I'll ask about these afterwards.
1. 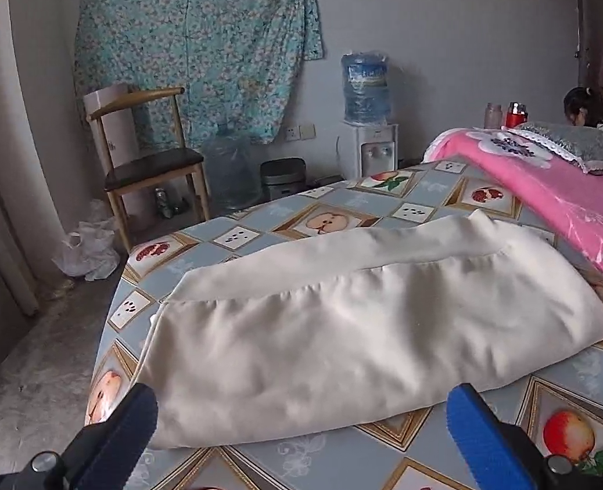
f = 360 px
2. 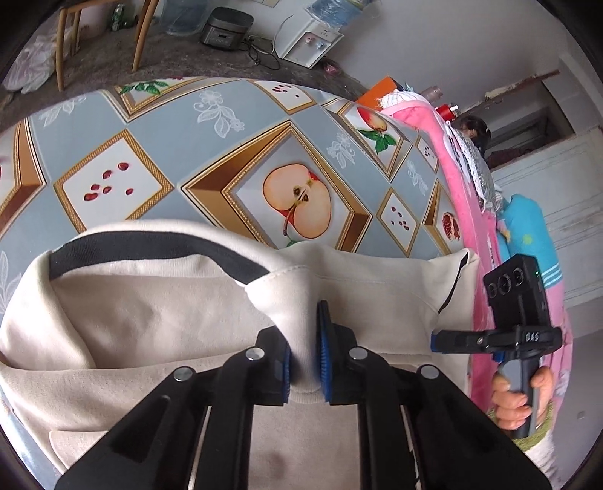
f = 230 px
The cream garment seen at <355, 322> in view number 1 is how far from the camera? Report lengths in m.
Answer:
0.32
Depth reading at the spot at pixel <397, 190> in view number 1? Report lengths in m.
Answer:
0.61
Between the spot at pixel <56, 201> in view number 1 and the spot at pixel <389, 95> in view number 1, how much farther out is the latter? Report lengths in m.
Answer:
0.42
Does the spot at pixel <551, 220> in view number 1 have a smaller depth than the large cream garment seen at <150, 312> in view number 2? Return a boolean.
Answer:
False
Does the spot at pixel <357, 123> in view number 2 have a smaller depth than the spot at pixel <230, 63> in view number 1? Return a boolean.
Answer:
True
